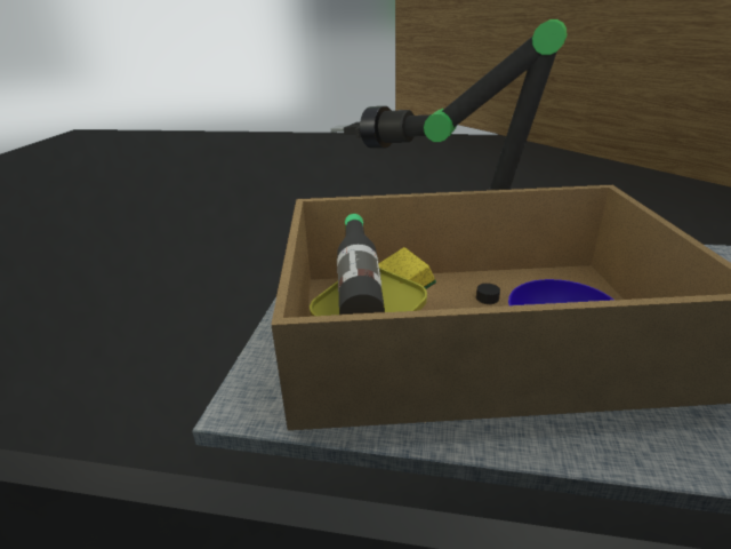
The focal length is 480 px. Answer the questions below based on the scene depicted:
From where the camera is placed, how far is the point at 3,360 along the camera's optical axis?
1944 millimetres

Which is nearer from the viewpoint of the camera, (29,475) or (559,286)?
(29,475)

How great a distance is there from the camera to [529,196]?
89.8cm

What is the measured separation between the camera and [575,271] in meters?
0.96

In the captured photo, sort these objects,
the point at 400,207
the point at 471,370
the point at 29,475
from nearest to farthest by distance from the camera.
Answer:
1. the point at 29,475
2. the point at 471,370
3. the point at 400,207

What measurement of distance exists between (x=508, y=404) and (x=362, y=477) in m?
0.93

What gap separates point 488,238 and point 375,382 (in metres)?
0.46

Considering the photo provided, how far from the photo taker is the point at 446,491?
1.37 meters

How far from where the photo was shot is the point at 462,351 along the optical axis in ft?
1.89

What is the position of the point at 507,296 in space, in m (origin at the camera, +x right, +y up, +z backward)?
(0.264, -0.041, -0.887)

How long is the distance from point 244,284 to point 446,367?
1.97m

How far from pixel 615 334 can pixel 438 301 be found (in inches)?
13.69

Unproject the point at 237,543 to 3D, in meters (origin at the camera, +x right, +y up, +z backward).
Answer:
(-0.072, -0.150, -0.267)

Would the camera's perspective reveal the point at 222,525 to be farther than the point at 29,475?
No

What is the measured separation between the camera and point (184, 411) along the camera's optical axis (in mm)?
1673

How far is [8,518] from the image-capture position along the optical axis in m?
0.30

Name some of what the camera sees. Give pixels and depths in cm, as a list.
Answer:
- bottle (358,271): 64.4 cm
- cap (488,293): 86.0 cm

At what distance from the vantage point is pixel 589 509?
1.31m
